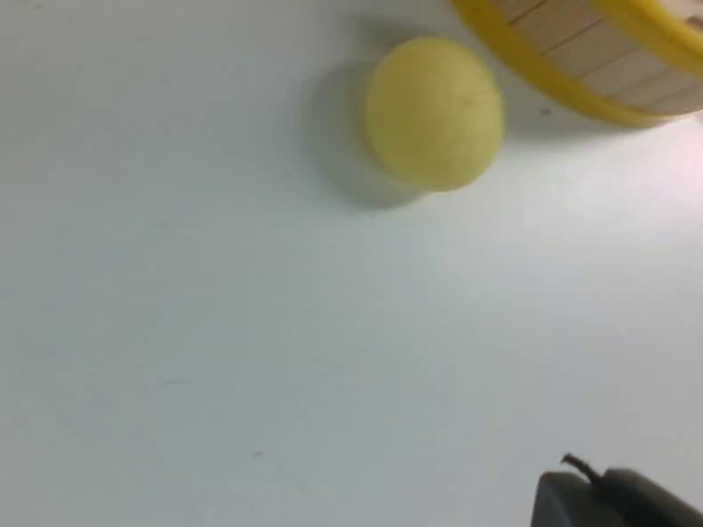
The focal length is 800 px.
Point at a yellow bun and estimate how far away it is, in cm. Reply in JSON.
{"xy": [434, 103], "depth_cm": 27.6}
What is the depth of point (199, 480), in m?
0.26
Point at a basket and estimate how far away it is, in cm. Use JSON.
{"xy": [640, 61], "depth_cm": 30.3}
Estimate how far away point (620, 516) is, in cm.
10.1
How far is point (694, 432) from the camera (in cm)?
36.3
